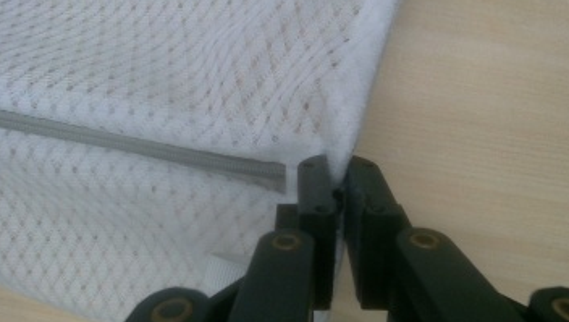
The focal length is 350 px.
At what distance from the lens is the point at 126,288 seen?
0.548 ft

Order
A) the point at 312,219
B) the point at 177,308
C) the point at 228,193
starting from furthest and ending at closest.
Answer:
the point at 228,193
the point at 312,219
the point at 177,308

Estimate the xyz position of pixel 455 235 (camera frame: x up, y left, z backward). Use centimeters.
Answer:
(-3.4, -7.8, -15.6)

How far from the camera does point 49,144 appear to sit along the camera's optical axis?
0.501 feet

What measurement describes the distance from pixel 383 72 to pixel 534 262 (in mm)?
109

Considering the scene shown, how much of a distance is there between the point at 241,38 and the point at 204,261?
102 millimetres

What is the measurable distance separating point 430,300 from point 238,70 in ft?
0.41

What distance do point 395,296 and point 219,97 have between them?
10.8 cm

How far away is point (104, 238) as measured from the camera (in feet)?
0.55

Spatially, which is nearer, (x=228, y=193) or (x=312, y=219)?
(x=312, y=219)

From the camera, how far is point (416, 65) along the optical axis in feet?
0.51

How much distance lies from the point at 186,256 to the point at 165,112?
6.6 centimetres

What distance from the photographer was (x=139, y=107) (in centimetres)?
14.4

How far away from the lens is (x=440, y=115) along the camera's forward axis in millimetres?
154

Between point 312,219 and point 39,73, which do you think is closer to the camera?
point 312,219

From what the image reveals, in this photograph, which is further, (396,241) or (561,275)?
(561,275)

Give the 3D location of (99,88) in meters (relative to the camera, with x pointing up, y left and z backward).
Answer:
(0.031, 0.078, -0.151)

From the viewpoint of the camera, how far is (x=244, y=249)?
5.98 inches

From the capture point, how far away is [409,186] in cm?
15.8

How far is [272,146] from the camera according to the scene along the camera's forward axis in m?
0.13

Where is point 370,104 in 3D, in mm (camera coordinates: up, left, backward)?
(26, -40, -159)

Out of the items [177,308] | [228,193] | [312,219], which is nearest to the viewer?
[177,308]
